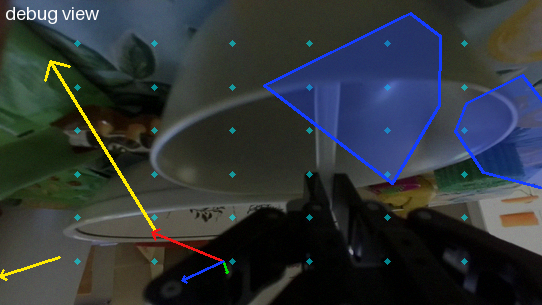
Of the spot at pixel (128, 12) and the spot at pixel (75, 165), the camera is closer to the spot at pixel (128, 12).
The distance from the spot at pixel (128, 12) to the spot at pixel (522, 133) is 38.2 cm.
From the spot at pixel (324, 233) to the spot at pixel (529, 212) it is 343.1 cm.
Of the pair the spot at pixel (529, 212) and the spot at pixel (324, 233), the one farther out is the spot at pixel (529, 212).
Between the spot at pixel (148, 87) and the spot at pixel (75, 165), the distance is 9.4 cm.
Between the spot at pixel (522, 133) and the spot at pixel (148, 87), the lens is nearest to the spot at pixel (148, 87).
